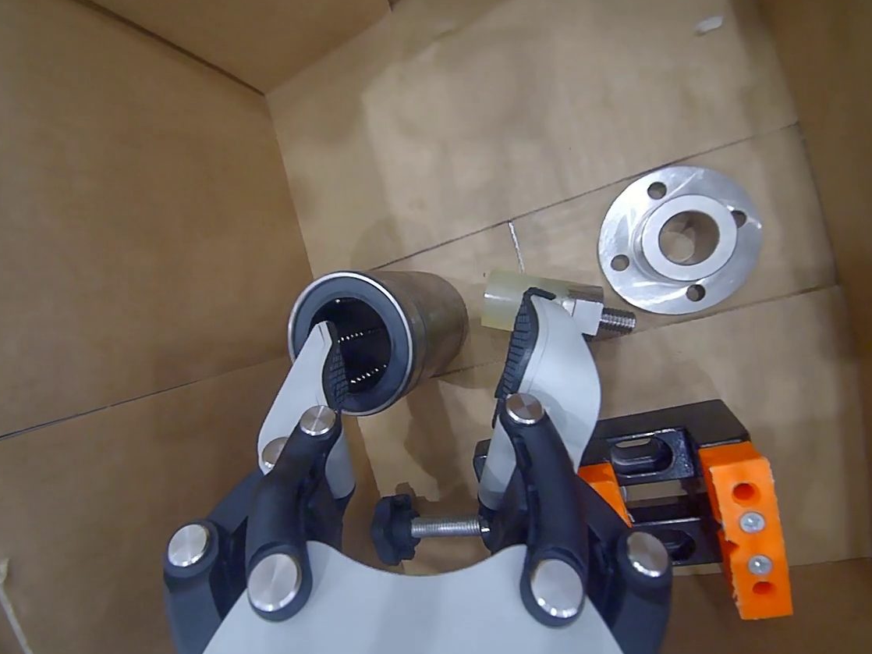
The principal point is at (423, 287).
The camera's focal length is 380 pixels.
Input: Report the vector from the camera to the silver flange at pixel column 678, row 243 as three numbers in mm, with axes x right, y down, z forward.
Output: (105, -28, 146)
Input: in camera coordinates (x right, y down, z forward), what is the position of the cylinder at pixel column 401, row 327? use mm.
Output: (-5, 6, 124)
